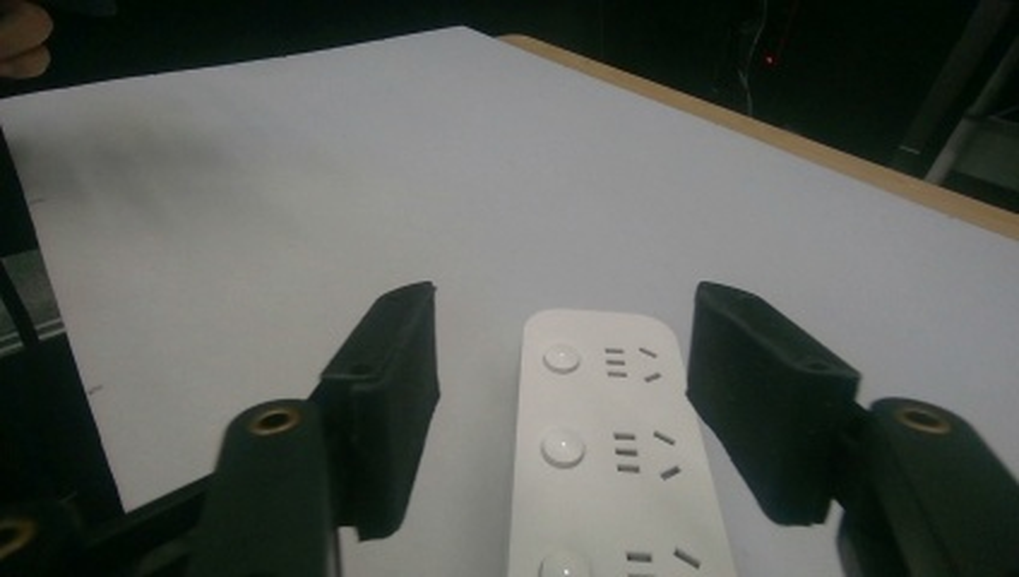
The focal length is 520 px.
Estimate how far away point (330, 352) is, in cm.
24.7
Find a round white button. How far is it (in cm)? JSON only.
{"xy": [561, 443], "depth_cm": 17.8}
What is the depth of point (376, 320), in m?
0.085
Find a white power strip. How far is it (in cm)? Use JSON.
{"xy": [616, 515], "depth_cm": 16.0}
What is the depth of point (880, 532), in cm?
6.1
